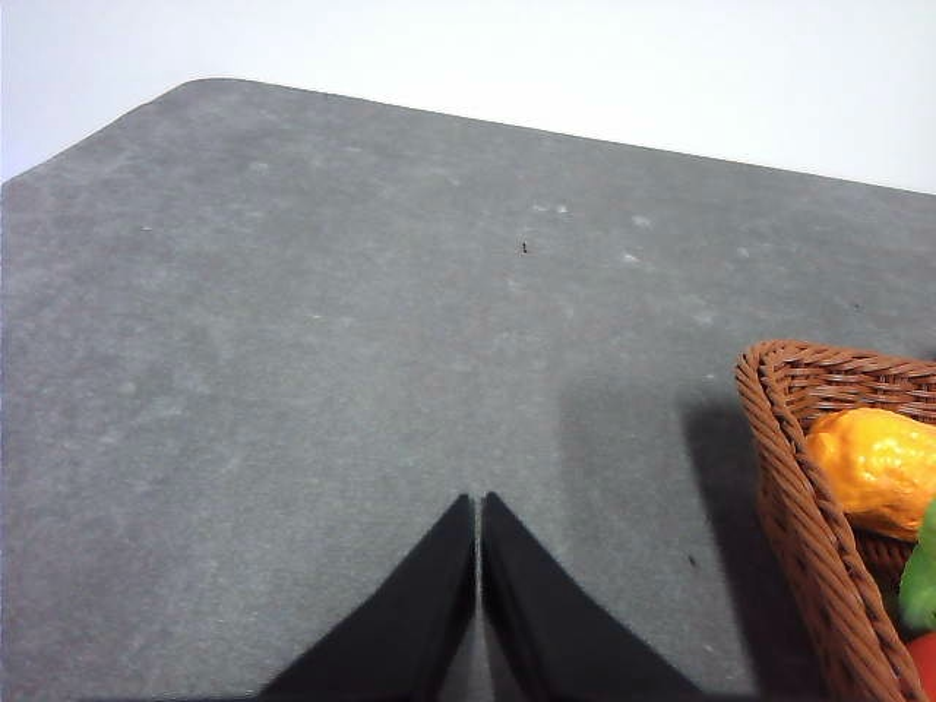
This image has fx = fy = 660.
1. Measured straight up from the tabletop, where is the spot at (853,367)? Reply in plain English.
Relative to the tabletop, the height of the spot at (853,367) is 0.063 m.
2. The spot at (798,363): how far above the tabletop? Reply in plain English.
The spot at (798,363) is 0.062 m above the tabletop.
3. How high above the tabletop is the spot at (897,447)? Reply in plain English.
Relative to the tabletop, the height of the spot at (897,447) is 0.061 m.
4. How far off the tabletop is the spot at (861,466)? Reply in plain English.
Measured up from the tabletop, the spot at (861,466) is at 0.054 m.
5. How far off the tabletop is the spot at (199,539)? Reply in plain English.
Measured up from the tabletop, the spot at (199,539) is at 0.000 m.
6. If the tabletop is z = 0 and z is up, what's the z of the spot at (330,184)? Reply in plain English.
The spot at (330,184) is 0.000 m above the tabletop.
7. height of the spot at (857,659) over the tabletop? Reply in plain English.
Relative to the tabletop, the height of the spot at (857,659) is 0.063 m.
